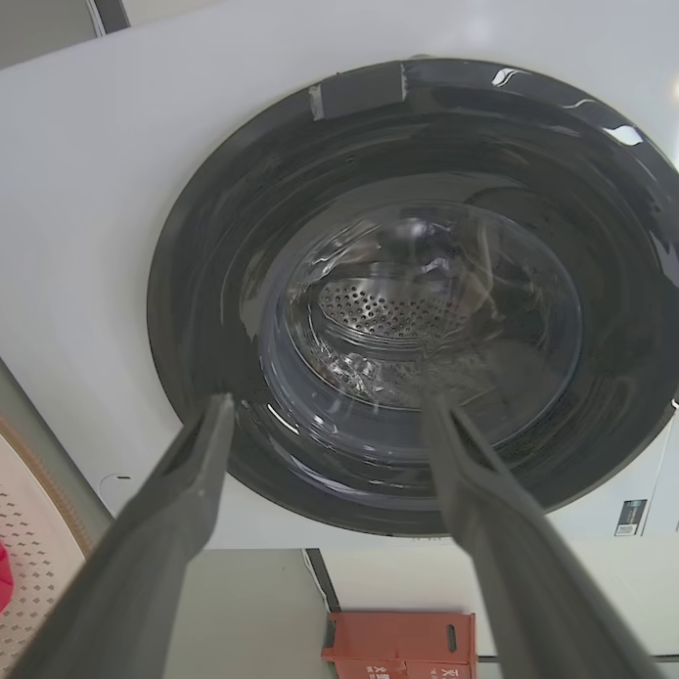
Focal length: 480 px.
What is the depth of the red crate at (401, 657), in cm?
147.5
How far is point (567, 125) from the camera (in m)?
0.304
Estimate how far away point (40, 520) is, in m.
0.455
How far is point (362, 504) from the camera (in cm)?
55.2
